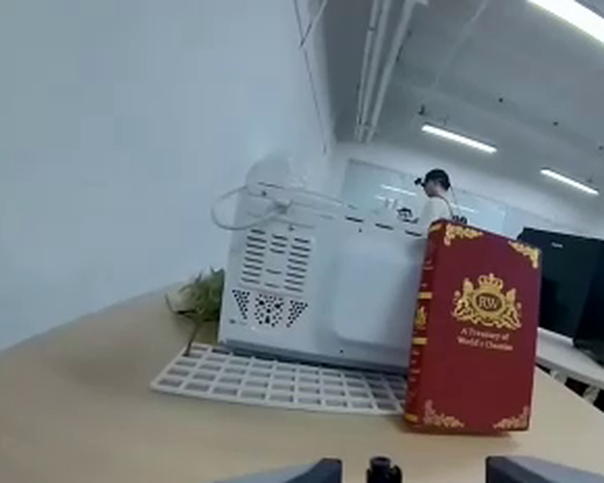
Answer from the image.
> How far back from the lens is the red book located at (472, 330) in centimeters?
34.5 cm or so.
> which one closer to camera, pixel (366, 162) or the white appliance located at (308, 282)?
That's the white appliance located at (308, 282).
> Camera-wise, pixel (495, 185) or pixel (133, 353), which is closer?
That's pixel (133, 353).
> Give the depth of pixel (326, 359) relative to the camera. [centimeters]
47.5 cm, roughly.
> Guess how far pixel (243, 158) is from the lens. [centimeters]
167.2 cm or so.
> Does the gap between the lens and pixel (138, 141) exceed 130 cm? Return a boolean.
false
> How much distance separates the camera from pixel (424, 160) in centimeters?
Maybe 525.0 cm.
